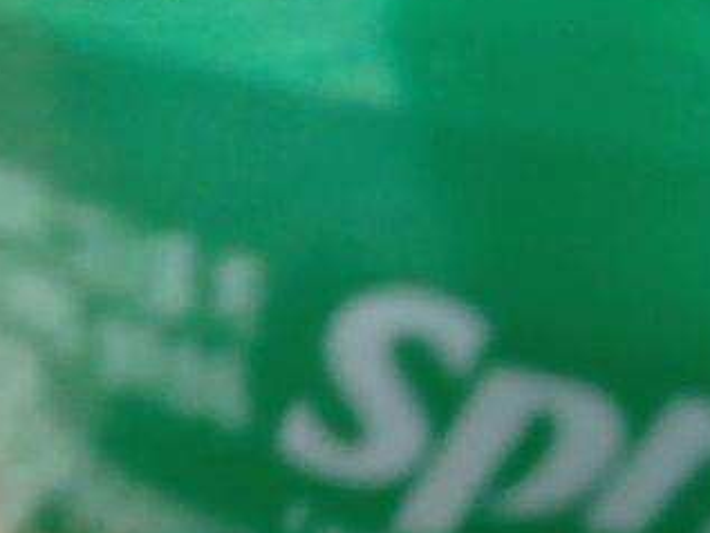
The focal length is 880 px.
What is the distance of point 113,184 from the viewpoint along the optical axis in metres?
0.08

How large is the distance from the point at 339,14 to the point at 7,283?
0.04 meters

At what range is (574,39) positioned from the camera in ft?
0.25

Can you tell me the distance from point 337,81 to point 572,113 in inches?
0.83

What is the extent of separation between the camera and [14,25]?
0.240 ft

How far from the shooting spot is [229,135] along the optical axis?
76 millimetres

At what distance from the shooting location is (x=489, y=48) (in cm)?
7.5

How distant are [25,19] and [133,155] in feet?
0.04

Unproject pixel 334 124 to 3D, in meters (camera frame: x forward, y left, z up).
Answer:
(0.076, 0.002, 0.012)

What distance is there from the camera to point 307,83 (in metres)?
0.07

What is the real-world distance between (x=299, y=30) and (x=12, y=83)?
2.4 centimetres

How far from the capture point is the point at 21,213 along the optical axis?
0.260ft

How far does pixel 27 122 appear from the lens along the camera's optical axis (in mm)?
76

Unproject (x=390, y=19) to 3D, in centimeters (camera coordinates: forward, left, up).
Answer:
(7.4, -0.3, 2.1)
